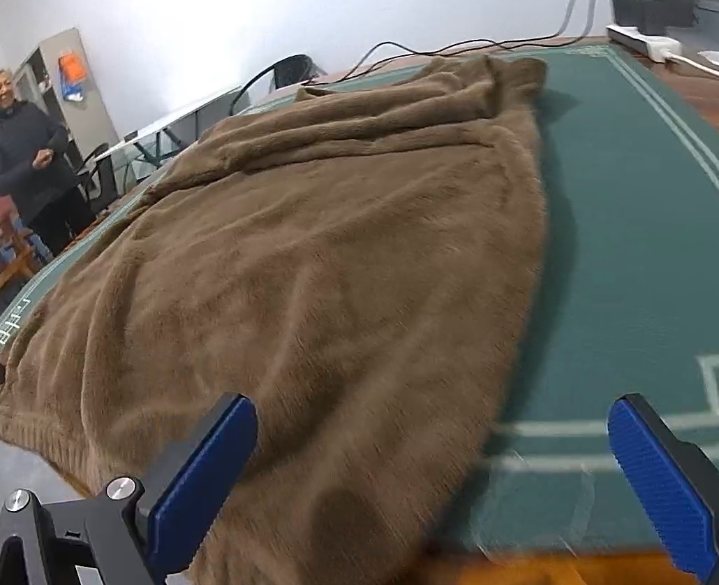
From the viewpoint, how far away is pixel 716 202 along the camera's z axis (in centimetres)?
19.1

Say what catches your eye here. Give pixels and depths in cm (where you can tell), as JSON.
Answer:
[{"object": "person", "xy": [24, 157]}, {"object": "garment", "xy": [313, 256], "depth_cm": 24.1}, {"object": "mat", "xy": [669, 235], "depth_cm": 18.6}, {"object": "power strip", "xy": [646, 42], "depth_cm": 46.5}]

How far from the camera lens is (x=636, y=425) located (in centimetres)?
8.4

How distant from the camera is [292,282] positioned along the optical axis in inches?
8.95

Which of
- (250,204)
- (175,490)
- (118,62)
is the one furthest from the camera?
(118,62)

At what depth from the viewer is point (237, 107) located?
250.8 centimetres

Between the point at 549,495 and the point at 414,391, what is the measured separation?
0.063m

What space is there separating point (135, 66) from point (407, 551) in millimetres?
3475

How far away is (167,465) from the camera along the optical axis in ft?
0.265

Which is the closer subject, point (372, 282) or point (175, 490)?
point (175, 490)

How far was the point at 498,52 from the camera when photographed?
686 mm

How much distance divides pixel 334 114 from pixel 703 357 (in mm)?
397

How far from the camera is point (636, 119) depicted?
0.314 meters

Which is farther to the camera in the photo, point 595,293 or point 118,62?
point 118,62

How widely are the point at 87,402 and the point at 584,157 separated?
0.372m

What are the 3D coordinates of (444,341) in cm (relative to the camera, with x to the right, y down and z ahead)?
(3.4, 2.0, 16.9)

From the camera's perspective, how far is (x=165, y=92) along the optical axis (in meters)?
2.660

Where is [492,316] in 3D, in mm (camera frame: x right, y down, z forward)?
(55, 10, 171)
